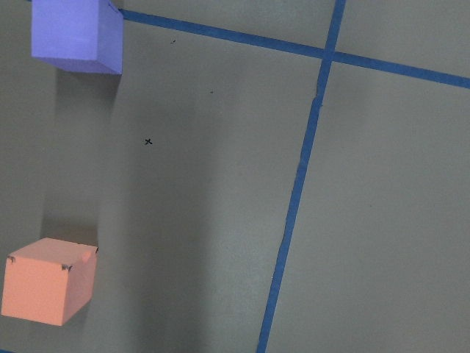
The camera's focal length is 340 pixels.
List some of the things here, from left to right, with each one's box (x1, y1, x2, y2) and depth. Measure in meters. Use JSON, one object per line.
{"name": "orange cube", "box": [1, 238, 98, 326], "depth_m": 0.313}
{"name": "purple cube", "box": [32, 0, 123, 74], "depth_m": 0.296}

